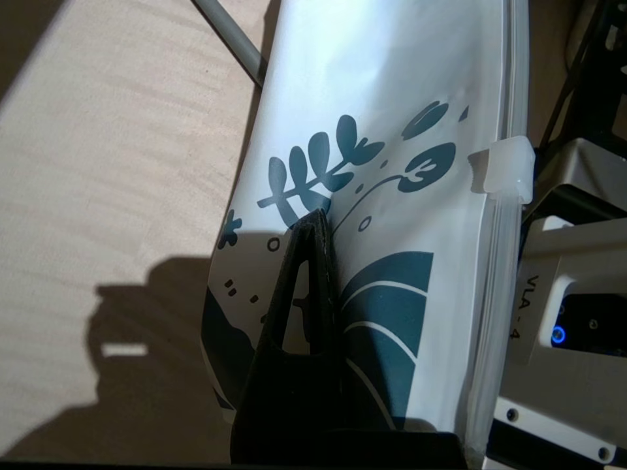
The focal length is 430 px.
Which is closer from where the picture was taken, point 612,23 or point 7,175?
point 7,175

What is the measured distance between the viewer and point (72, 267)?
0.570ft

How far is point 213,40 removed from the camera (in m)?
0.202

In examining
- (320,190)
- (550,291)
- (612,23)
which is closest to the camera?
(320,190)

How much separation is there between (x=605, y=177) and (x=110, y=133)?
43.8cm

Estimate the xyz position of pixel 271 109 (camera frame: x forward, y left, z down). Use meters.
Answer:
(0.167, 0.017, -0.049)

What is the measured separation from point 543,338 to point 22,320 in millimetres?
348

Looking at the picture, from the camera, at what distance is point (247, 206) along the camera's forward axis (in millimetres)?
157

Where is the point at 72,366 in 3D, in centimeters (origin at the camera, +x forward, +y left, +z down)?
(16.9, 10.0, 5.5)

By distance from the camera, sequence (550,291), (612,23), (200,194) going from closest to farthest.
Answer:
(200,194) → (550,291) → (612,23)

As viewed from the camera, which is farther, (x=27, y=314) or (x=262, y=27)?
(x=262, y=27)

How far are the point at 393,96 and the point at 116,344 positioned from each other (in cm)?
14.9

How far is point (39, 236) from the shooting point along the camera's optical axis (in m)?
0.172

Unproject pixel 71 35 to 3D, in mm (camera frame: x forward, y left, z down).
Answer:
(191, 113, -93)

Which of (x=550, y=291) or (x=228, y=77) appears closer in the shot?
(x=228, y=77)

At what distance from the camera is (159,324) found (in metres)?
0.180

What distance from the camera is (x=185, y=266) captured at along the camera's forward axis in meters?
0.185

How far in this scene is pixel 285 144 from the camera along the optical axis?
165 mm

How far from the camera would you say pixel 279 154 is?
16.4 centimetres

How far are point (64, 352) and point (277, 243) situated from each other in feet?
0.336

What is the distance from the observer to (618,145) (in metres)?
0.438

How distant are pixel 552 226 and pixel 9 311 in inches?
16.85

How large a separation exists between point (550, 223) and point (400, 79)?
12.63 inches
